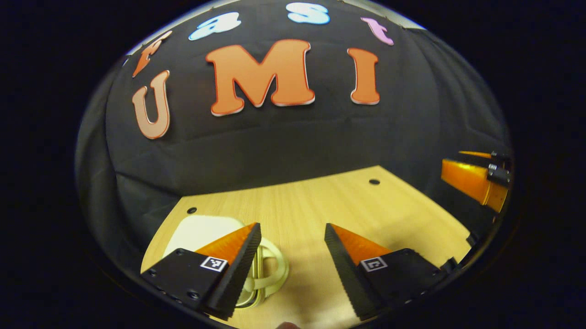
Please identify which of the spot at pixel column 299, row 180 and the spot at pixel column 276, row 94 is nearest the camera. the spot at pixel column 276, row 94
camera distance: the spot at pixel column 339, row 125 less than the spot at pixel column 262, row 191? yes
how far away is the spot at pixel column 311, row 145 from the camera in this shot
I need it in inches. about 24 inches
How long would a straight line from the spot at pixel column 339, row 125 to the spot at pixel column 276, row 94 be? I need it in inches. about 11 inches
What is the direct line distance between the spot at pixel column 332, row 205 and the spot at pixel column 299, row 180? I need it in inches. about 9 inches
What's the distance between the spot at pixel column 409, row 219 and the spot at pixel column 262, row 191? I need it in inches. about 25 inches
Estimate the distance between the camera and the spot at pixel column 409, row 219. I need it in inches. about 14 inches
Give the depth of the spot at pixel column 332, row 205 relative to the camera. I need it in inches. about 21 inches
